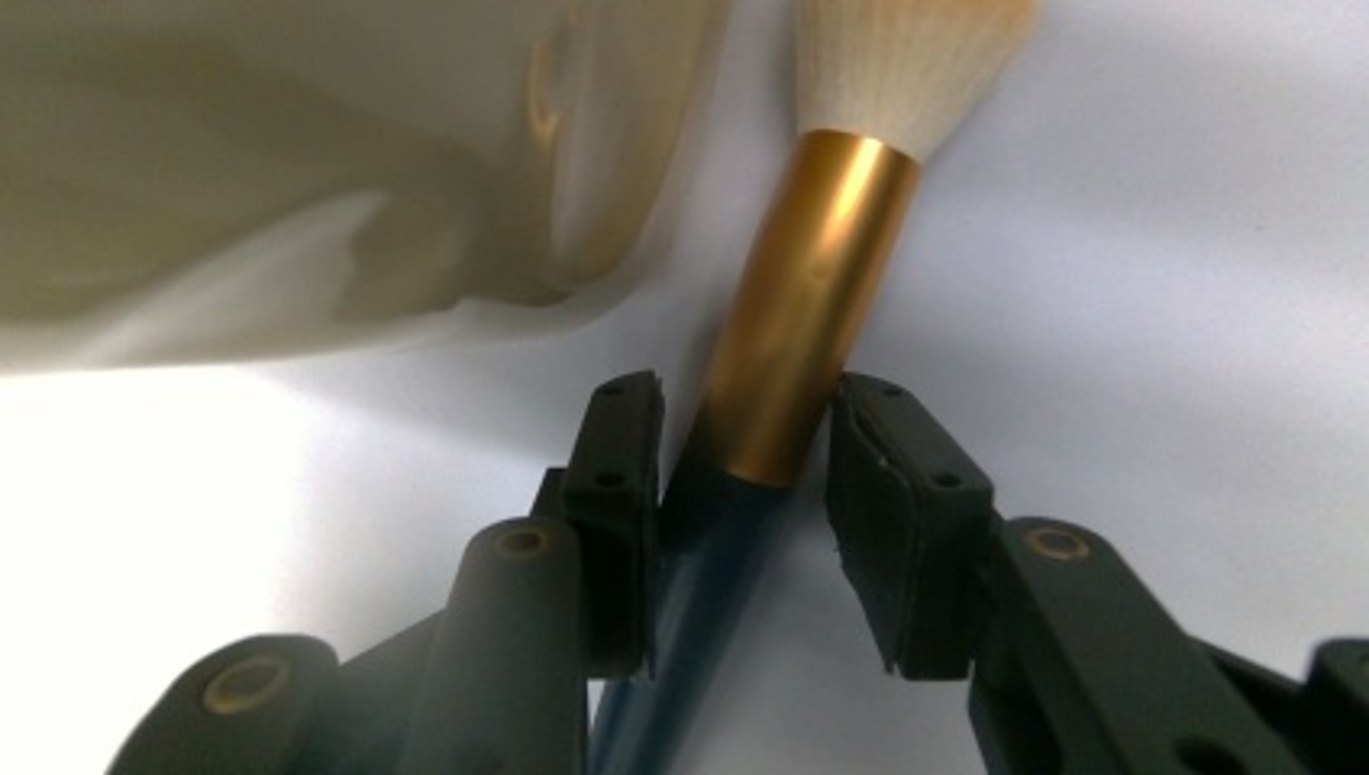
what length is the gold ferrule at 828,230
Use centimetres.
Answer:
3.8 cm
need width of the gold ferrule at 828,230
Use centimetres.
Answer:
1.4 cm
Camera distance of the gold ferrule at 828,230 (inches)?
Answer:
2.9 in
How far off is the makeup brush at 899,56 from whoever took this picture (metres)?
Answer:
0.069 m
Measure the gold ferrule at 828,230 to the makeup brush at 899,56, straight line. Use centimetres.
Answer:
1.8 cm
